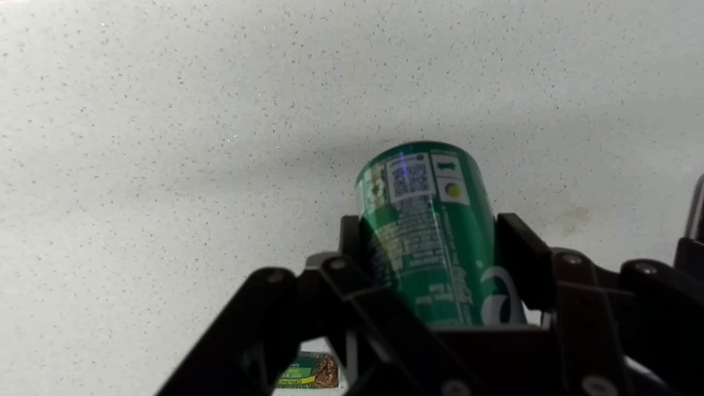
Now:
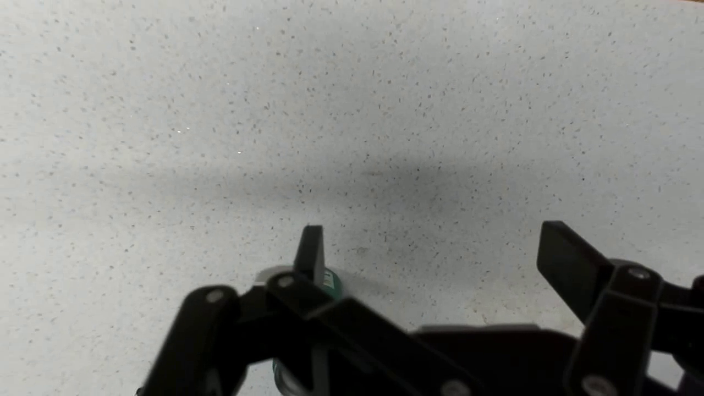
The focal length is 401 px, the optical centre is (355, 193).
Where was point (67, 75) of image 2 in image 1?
[135, 115]
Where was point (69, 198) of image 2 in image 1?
[154, 212]
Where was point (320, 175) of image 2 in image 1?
[345, 151]
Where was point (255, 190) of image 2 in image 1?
[296, 174]
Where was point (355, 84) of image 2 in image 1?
[358, 72]
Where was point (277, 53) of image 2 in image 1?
[292, 61]
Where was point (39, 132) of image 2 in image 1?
[123, 165]
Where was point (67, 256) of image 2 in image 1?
[162, 258]
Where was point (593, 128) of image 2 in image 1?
[557, 64]
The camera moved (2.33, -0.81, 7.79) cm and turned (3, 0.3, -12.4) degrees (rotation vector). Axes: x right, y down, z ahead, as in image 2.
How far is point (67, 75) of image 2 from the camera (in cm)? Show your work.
Match in image 1: (135, 115)
Lens distortion: small
Without the rotation = (135, 115) rotated by (-3, -0.3, 12.4) degrees = (154, 91)
Shift in x = 154 - 67 = 87 px
Pixels from centre = 154 - 355 = -201 px
Depth = (focal length × move right - pixels from centre × move ahead) / shift = (401 × 2.33 - (-201) × 7.79) / 87 = (934.33 - (-1565.79)) / 87 = 2500.12 / 87 = 28.7 cm
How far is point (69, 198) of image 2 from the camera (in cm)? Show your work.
Match in image 1: (154, 212)
Lens distortion: small
Without the rotation = (154, 212) rotated by (-3, -0.3, 12.4) degrees = (150, 189)
Shift in x = 150 - 69 = 81 px
Pixels from centre = 150 - 355 = -205 px
Depth = (focal length × move right - pixels from centre × move ahead) / shift = (401 × 2.33 - (-205) × 7.79) / 81 = (934.33 - (-1596.95)) / 81 = 2531.28 / 81 = 31.3 cm
